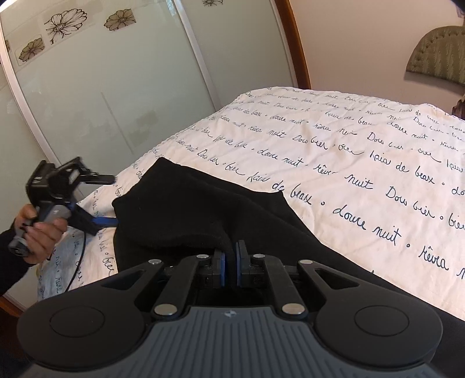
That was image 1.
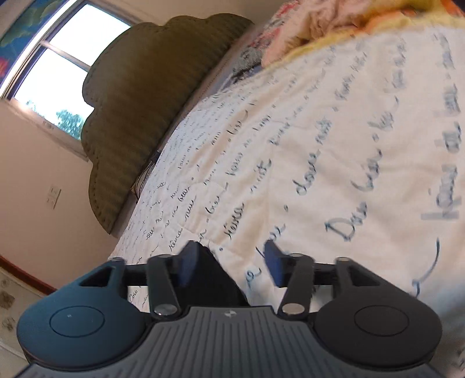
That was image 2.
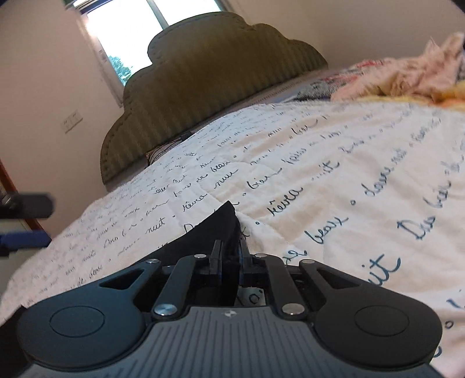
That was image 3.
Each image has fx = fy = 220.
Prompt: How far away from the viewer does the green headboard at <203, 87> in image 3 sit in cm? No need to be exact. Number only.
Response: 142

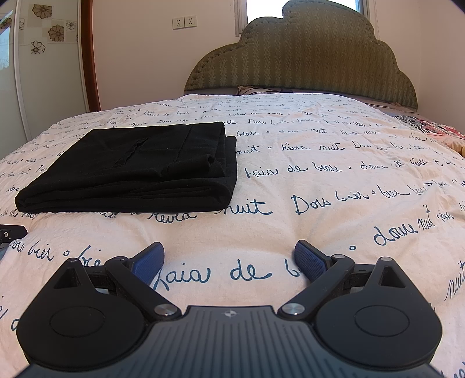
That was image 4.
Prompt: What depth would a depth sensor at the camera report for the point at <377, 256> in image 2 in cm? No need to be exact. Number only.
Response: 11

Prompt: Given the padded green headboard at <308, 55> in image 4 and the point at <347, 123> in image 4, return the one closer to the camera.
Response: point at <347, 123> in image 4

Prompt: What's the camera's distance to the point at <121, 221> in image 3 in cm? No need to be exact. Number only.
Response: 40

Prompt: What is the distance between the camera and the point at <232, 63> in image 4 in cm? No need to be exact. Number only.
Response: 130

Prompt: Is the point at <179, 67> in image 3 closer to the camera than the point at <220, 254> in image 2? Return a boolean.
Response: false

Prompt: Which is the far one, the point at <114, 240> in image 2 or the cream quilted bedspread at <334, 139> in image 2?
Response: point at <114, 240> in image 2

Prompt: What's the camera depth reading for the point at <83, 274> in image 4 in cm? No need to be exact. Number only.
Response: 7

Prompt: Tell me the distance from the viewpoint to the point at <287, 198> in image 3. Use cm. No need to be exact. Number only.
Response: 22

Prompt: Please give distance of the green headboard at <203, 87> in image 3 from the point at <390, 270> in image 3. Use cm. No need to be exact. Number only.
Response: 159

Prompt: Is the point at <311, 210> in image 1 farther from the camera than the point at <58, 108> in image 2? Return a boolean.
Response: false

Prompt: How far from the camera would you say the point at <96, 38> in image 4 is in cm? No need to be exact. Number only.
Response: 111

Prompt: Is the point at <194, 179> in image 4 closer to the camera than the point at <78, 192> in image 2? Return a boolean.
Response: true

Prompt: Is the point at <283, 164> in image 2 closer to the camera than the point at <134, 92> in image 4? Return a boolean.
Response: true

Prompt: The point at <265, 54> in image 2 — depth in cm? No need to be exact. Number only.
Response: 61

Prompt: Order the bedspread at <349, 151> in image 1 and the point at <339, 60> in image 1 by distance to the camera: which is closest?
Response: bedspread at <349, 151> in image 1

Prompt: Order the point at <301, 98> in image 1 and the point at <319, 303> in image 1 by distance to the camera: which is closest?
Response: point at <319, 303> in image 1

